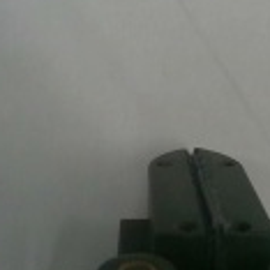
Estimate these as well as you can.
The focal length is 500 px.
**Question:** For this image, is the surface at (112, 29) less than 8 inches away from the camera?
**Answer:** Yes.

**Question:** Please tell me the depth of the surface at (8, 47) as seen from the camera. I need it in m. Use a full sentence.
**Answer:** The surface at (8, 47) sits 0.122 metres from the camera.

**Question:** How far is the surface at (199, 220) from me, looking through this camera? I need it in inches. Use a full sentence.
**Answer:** In camera coordinates, the surface at (199, 220) has a depth of 3.0 inches.

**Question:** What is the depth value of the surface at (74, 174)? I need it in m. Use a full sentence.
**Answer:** The range from the camera to the surface at (74, 174) is 0.116 metres.

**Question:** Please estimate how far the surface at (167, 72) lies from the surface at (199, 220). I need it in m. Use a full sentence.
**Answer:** A straight line from the surface at (167, 72) to the surface at (199, 220) would be 0.049 metres long.

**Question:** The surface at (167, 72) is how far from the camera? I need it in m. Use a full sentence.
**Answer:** The surface at (167, 72) lies at roughly 0.117 metres from the camera.

